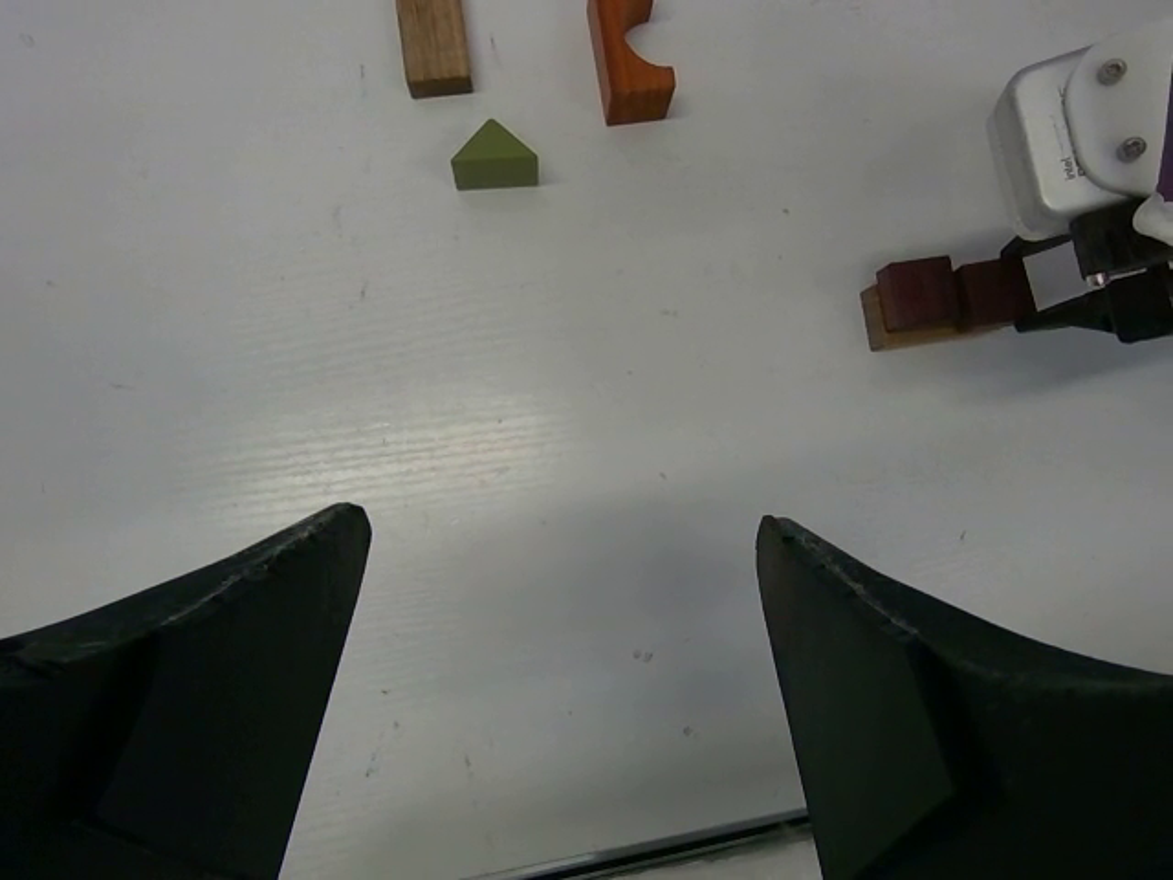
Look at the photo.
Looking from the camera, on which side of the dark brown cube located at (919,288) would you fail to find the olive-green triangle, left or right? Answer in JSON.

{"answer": "right"}

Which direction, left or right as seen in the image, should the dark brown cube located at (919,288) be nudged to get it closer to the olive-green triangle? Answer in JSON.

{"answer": "left"}

